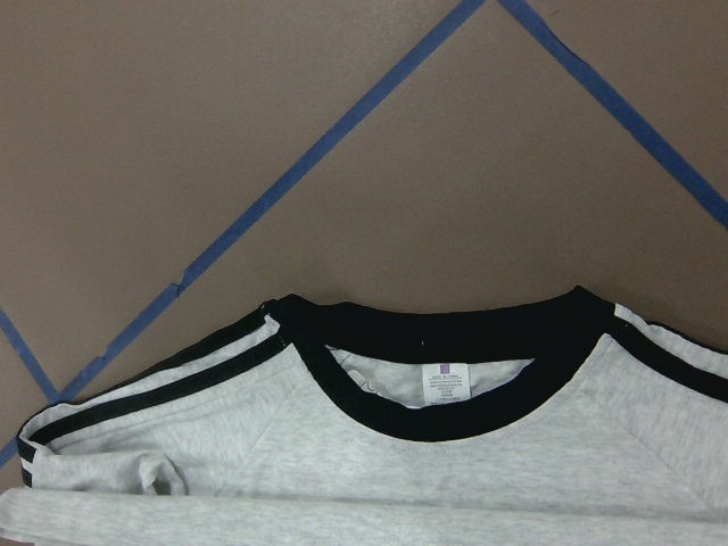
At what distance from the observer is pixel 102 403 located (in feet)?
1.156

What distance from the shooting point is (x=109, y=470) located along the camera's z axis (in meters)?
0.352

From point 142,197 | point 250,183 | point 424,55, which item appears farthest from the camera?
point 142,197

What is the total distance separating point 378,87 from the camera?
1.023ft

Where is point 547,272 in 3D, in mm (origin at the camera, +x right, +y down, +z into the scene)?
(98, 1, 284)

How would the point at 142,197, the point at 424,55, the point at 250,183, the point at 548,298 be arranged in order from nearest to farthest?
the point at 548,298 → the point at 424,55 → the point at 250,183 → the point at 142,197

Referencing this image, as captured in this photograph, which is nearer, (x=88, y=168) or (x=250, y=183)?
(x=250, y=183)

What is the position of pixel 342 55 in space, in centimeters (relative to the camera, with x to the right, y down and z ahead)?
(-1.4, -13.1, 31.9)

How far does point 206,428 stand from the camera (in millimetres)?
333

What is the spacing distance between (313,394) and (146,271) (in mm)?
142

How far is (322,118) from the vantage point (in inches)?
12.61

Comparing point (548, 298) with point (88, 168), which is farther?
point (88, 168)

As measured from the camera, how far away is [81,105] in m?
0.368

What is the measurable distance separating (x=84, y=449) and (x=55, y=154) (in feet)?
0.684

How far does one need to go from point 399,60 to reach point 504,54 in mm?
60

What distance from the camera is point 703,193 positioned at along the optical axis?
265 mm

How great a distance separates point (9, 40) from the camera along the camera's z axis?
1.275 feet

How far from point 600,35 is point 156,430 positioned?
0.354 m

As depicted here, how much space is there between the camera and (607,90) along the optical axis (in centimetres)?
27.8

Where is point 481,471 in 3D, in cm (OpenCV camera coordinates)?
(6.4, 11.0, 28.8)

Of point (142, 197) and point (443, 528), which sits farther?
point (142, 197)

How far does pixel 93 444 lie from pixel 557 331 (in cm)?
31.0

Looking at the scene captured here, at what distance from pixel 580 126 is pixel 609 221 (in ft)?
0.173
